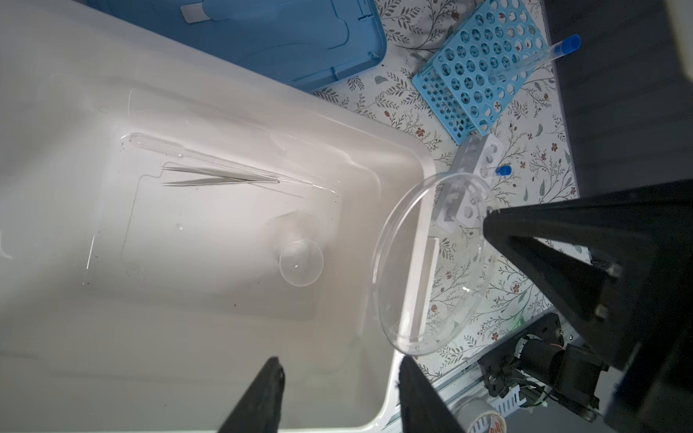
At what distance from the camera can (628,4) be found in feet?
1.586

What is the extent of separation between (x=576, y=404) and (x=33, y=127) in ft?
2.235

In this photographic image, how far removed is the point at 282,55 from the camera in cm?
35.2

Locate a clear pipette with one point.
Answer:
[190, 154]

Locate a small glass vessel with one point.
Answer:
(301, 261)

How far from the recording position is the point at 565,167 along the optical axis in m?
0.545

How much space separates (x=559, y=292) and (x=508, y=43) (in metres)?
0.431

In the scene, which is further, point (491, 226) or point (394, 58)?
point (394, 58)

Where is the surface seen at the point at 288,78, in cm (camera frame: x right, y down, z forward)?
(-7.8, -17.3, 35.5)

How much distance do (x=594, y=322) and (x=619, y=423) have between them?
0.119ft

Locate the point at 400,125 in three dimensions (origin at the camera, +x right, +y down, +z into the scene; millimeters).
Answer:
(84, -134, 419)

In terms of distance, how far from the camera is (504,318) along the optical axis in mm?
488

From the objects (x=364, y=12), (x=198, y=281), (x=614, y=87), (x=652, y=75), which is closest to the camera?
(x=198, y=281)

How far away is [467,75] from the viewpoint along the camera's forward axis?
1.283 ft

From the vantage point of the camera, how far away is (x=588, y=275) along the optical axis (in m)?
0.137

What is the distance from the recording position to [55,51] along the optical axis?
17.5 centimetres

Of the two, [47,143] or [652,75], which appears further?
[652,75]

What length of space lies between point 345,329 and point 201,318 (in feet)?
0.576

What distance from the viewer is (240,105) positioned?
0.204m
